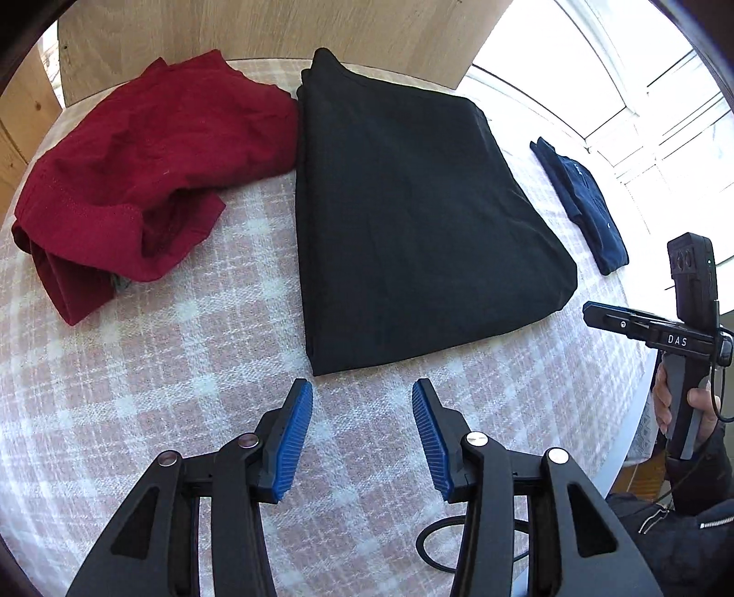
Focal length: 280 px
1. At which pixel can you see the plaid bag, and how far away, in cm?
The camera can't see the plaid bag from here.
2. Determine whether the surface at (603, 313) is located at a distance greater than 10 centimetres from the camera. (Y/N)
Y
